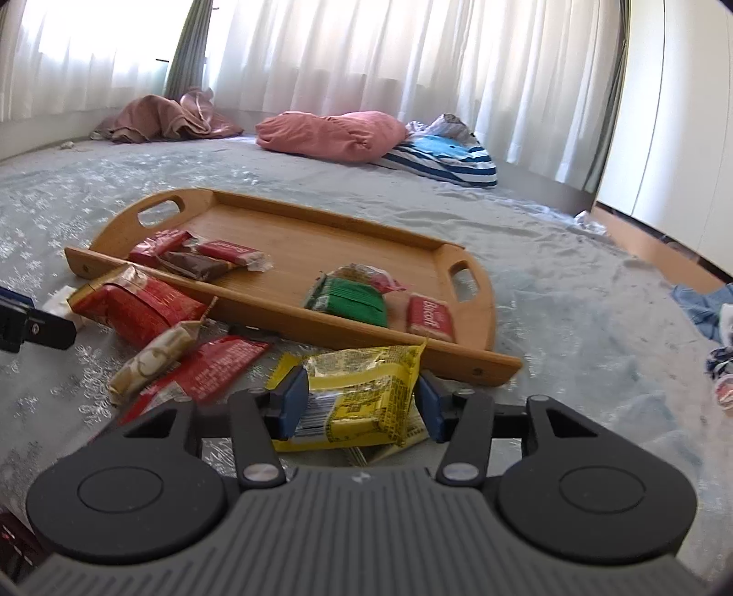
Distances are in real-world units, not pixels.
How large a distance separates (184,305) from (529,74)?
1.83 meters

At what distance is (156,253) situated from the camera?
0.797 ft

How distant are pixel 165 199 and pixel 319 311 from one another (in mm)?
255

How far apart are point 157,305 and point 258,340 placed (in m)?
0.07

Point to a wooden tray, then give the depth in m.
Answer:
(321,321), 0.209 m

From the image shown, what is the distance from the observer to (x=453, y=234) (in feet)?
1.84

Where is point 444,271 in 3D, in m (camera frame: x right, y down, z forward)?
(0.089, -0.023, 0.365)

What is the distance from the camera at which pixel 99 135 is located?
104.1 centimetres

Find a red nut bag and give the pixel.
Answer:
(133,303)

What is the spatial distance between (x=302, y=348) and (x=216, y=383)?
71 mm

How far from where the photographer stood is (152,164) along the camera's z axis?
600 millimetres

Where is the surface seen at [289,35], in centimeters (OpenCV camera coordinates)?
(-37.5, -132.8, 137.9)

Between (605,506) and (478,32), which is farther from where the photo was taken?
(478,32)

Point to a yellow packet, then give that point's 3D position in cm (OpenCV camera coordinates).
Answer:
(362, 390), at (0.0, 3.9, 13.4)

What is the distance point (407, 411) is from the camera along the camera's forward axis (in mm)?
130

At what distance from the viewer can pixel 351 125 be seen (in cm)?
110.1

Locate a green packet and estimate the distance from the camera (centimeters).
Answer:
(353, 298), 23.5 centimeters

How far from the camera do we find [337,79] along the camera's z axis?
1.48 metres

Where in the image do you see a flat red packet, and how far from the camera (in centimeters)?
[216,367], 15.9 centimeters

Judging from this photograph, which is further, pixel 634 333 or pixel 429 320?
pixel 634 333

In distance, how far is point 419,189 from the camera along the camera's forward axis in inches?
36.76

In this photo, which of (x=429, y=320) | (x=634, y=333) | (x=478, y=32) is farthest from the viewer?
(x=478, y=32)
